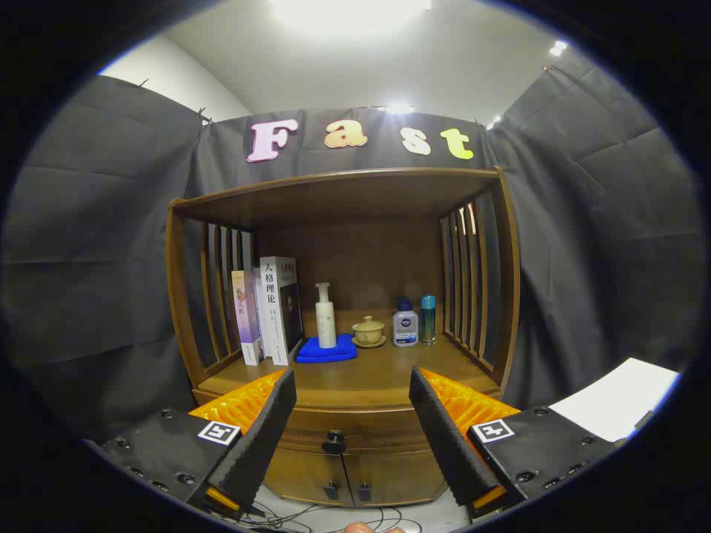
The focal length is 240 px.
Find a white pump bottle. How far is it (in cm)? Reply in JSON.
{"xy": [325, 306], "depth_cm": 55.6}
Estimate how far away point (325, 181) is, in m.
0.312
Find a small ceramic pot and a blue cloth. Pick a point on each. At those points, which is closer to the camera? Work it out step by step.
Small ceramic pot: at (368, 330), depth ~ 55.4 cm
Blue cloth: at (312, 354), depth ~ 49.7 cm
Comparison: 49.7 < 55.4
Closer: blue cloth
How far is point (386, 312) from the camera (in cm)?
65.0
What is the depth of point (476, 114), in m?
1.404
